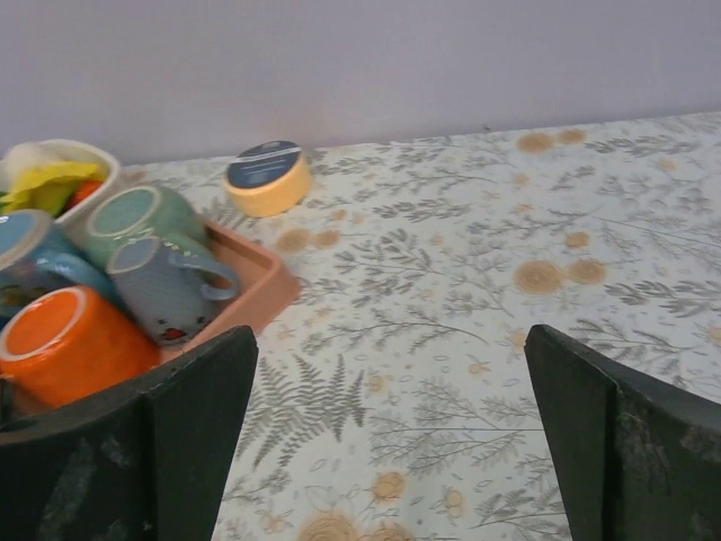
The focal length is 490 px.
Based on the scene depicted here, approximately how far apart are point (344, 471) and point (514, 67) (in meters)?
0.44

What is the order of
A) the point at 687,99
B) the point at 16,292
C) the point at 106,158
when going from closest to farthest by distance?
the point at 16,292
the point at 687,99
the point at 106,158

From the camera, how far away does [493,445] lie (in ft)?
1.06

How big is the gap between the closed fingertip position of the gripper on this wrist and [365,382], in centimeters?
24.7

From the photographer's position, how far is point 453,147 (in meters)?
0.58

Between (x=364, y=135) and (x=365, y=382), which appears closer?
(x=365, y=382)

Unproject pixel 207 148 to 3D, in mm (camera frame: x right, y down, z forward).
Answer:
(-220, -177, 723)

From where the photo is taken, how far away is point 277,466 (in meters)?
0.36

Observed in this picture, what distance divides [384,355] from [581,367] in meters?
0.30

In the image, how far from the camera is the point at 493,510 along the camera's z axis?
0.968 ft

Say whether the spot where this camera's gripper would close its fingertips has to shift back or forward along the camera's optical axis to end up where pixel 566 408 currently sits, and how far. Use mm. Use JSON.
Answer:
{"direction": "back", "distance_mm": 34}

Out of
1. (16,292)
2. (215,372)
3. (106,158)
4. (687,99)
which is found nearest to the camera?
(215,372)

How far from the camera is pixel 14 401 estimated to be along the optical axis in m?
0.37

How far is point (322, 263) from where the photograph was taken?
499 millimetres

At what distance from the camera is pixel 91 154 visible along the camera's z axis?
64.7 cm

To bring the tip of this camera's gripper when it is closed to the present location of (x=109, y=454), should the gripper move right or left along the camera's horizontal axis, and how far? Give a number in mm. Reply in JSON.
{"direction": "left", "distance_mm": 48}

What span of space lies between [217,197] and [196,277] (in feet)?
0.80

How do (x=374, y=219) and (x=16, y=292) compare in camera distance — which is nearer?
(x=16, y=292)

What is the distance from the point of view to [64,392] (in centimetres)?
38.5

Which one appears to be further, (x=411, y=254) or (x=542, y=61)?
(x=542, y=61)

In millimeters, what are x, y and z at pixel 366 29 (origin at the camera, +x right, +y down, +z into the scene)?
(8, -264, 536)

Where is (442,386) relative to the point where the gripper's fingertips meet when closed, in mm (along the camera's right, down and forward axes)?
(53, 67, 216)

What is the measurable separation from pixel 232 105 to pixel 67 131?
30.1 centimetres

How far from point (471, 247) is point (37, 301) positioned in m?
0.37

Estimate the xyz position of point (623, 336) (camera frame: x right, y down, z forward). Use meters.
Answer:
(0.196, 0.049, 0.348)

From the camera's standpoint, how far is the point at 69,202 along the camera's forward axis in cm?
59.0

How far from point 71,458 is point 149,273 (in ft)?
1.17
